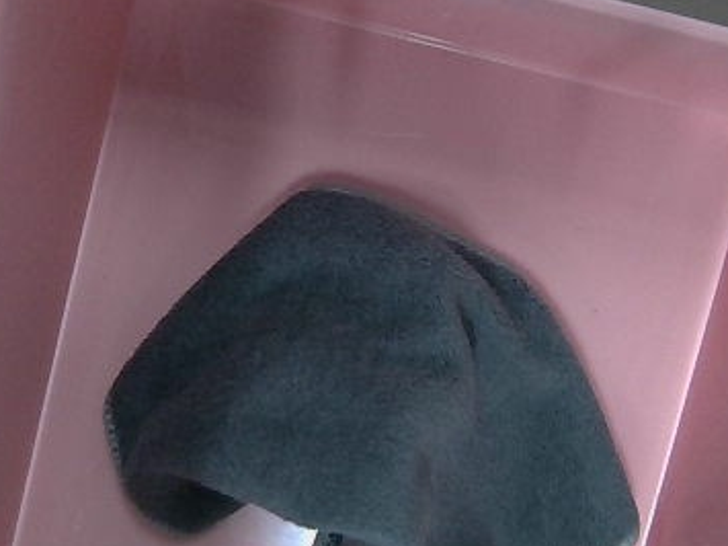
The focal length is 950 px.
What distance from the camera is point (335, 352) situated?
0.31 meters

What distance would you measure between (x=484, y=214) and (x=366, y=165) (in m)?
0.05

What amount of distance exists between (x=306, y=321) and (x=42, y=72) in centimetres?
11.4

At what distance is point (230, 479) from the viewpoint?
297 mm

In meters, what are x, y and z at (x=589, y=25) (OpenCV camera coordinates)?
(0.061, -0.066, 0.250)

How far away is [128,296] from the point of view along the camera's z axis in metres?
0.35

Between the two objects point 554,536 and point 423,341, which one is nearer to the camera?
point 423,341

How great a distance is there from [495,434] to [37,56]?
201mm

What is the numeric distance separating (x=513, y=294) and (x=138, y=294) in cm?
13.5

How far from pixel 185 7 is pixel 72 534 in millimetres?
197

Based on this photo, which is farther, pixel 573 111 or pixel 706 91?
pixel 573 111

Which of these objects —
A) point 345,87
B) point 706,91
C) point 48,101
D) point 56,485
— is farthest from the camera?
point 56,485

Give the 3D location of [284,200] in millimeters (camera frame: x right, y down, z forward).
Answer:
(-29, -26, 340)

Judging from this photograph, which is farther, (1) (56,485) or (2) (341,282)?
(1) (56,485)

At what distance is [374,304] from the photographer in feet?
1.04

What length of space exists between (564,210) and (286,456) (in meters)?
0.13

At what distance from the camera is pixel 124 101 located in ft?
1.09

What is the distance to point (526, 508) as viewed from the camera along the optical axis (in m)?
0.35

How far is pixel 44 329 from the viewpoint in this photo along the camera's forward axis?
1.083 ft

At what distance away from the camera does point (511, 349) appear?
1.089 ft

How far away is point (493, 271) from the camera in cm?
33.7

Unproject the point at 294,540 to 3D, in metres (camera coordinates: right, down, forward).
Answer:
(-0.026, 0.098, 0.360)

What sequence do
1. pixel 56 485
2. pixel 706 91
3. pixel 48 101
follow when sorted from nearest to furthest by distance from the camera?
1. pixel 48 101
2. pixel 706 91
3. pixel 56 485
